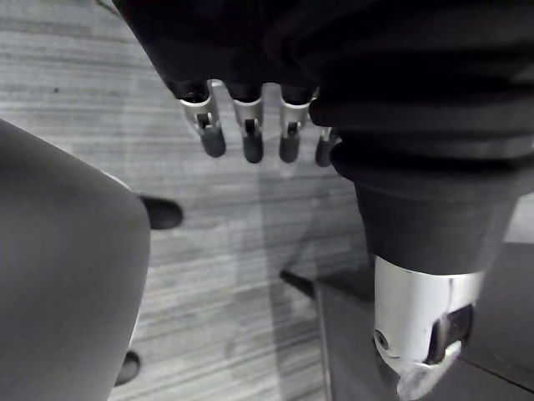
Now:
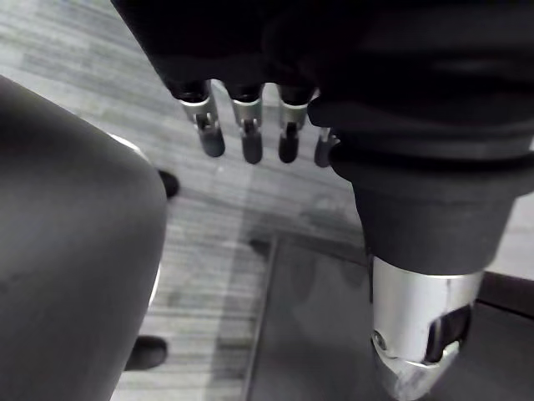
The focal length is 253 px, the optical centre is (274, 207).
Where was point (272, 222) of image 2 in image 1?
[293, 249]
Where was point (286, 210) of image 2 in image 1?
[302, 233]
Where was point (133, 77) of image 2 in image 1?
[122, 164]
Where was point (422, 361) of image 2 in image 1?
on the gripper
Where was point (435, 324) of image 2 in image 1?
on the gripper
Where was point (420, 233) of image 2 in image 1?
on the gripper
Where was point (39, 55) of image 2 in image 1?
hidden
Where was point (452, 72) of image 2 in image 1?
on the gripper
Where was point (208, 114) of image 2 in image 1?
on the gripper
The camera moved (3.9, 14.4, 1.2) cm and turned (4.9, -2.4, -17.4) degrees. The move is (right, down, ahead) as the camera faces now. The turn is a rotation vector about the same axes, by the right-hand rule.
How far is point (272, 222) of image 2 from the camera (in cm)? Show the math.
In image 1: (293, 249)
Lens distortion: small
With the camera's turn undone = (293, 249) rotated by (-4.9, 2.4, 17.4) degrees = (287, 277)
Parallax in y = 277 - 222 = 55 px
Pixels from centre = 277 - 207 = 70 px
Depth = (focal length · move down - pixels from centre · move ahead) / parallax = (253 · 14.4 - 70 · 1.2) / 55 = (3643.2 - 84) / 55 = 3559.2 / 55 = 64.7 cm
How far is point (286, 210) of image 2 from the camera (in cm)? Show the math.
In image 1: (302, 233)
Lens distortion: small
With the camera's turn undone = (302, 233) rotated by (-4.9, 2.4, 17.4) degrees = (301, 264)
Parallax in y = 264 - 210 = 54 px
Pixels from centre = 264 - 207 = 57 px
Depth = (focal length · move down - pixels from centre · move ahead) / parallax = (253 · 14.4 - 57 · 1.2) / 54 = (3643.2 - 68.4) / 54 = 3574.8 / 54 = 66.2 cm
